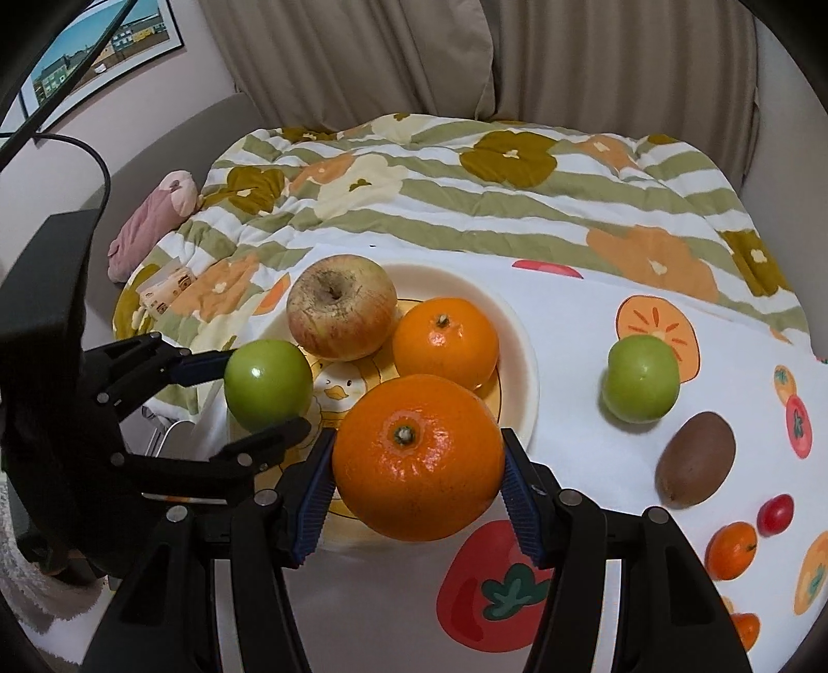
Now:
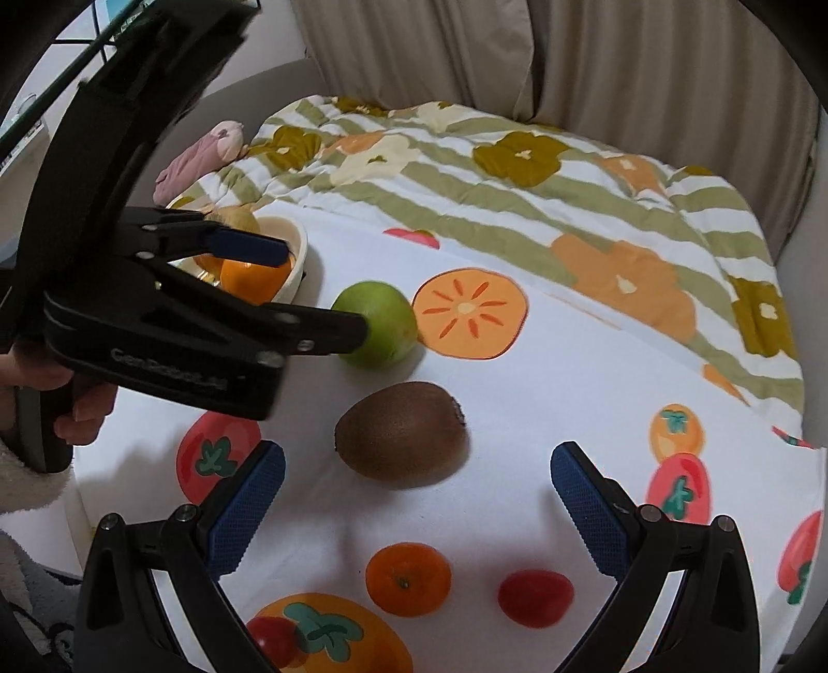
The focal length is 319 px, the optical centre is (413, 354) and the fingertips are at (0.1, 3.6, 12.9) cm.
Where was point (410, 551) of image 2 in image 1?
[737, 530]
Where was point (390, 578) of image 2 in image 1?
[738, 550]
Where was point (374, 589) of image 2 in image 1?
[721, 568]
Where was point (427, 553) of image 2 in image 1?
[743, 525]
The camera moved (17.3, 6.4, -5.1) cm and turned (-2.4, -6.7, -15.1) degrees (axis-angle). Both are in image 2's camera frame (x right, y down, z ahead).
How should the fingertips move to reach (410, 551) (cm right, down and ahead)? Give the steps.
Same point in image 1: (737, 530)
Lens distortion: too large to triangulate
Estimated depth ≈ 12.2 cm
Right of the camera ≈ -0.2 cm
Down from the camera ≈ 8.7 cm
Offset = (right, down, depth) - fingertips = (-0.2, 8.7, 12.2) - (0.1, 3.6, 12.9) = (-0.3, 5.1, -0.7) cm
Between the fingers? no
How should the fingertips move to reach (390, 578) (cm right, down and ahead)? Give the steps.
Same point in image 1: (738, 550)
Lens distortion: too large to triangulate
Estimated depth ≈ 11.2 cm
Right of the camera ≈ -1.0 cm
Down from the camera ≈ 9.6 cm
Offset = (right, down, depth) - fingertips = (-1.0, 9.6, 11.2) - (0.1, 3.6, 12.9) = (-1.1, 6.0, -1.7) cm
Between the fingers? no
